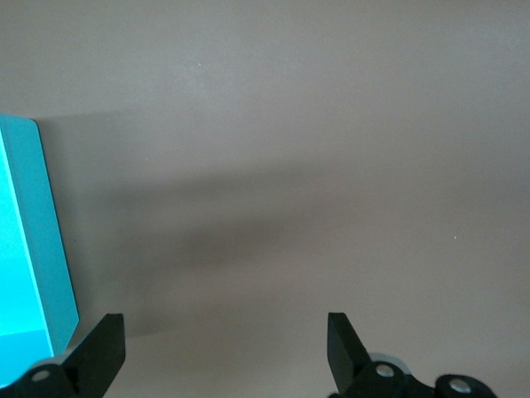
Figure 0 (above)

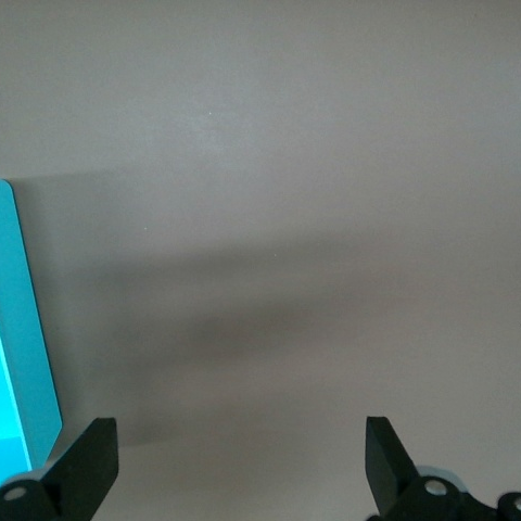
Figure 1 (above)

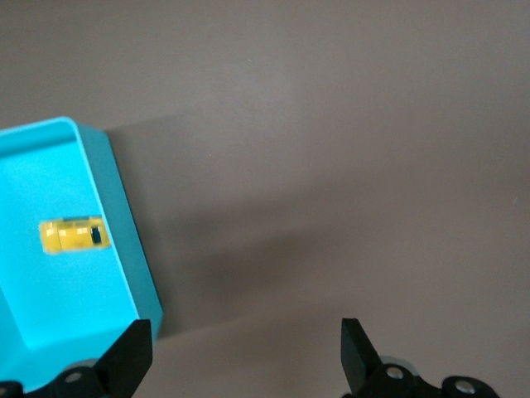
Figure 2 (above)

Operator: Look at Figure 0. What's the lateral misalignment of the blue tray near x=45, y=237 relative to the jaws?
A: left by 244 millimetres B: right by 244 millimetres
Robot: A: left by 244 millimetres
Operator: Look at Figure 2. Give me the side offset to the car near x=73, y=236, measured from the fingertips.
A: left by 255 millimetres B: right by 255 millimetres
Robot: A: left by 255 millimetres
